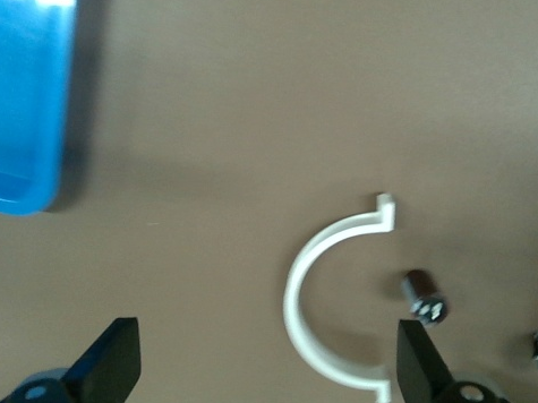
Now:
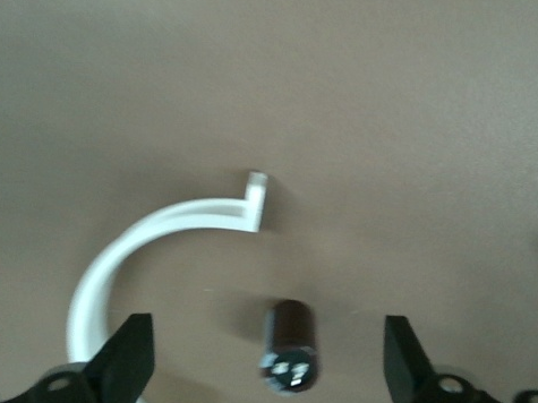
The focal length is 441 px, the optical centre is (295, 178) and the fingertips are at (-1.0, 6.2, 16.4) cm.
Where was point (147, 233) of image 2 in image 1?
[320, 247]
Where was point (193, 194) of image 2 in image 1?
[343, 214]
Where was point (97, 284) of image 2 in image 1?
[296, 288]
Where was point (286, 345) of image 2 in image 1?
[425, 295]
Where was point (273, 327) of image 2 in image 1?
[412, 287]
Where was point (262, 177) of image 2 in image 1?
[387, 196]
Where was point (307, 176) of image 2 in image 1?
[414, 189]
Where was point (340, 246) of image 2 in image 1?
[443, 228]
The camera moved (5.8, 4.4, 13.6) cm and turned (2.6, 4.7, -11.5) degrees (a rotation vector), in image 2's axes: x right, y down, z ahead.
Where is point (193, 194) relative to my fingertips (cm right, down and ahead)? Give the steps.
In image 1: (343, 214)
Lens distortion: small
Without the rotation = (343, 214) rotated by (-2.6, -4.7, 11.5) degrees = (297, 239)
Disparity in x = 297 - 193 = 104 px
Pixels from centre = 297 - 295 = 2 px
Depth = (focal length × move right - pixels from centre × move ahead) / disparity = (441 × 5.8 - 2 × 13.6) / 104 = (2557.8 - 27.2) / 104 = 2530.6 / 104 = 24.3 cm
Right of the camera = (x - centre x) × depth / focal length = (193 - 295) × 24.3 / 441 = -5.6 cm
Down from the camera = (y - centre y) × depth / focal length = (194 - 178) × 24.3 / 441 = 0.9 cm
From the fingertips = (right, down, depth) - fingertips = (-5.6, 0.9, 24.3) - (-1.0, 6.2, 16.4) = (-4.6, -5.3, 7.9) cm
Is that point where the fingertips would close? no
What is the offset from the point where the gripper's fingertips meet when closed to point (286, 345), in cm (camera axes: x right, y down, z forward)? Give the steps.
In image 1: (425, 295)
Lens distortion: small
Without the rotation = (425, 295) rotated by (-2.6, -4.7, 11.5) degrees = (361, 334)
Disparity in x = 361 - 286 = 75 px
Pixels from centre = 361 - 295 = 66 px
Depth = (focal length × move right - pixels from centre × move ahead) / disparity = (441 × 5.8 - 66 × 13.6) / 75 = (2557.8 - 897.6) / 75 = 1660.2 / 75 = 22.1 cm
Right of the camera = (x - centre x) × depth / focal length = (286 - 295) × 22.1 / 441 = -0.5 cm
Down from the camera = (y - centre y) × depth / focal length = (345 - 178) × 22.1 / 441 = 8.4 cm
From the fingertips = (right, down, depth) - fingertips = (-0.5, 8.4, 22.1) - (-1.0, 6.2, 16.4) = (0.5, 2.2, 5.7) cm
Is that point where the fingertips would close? no
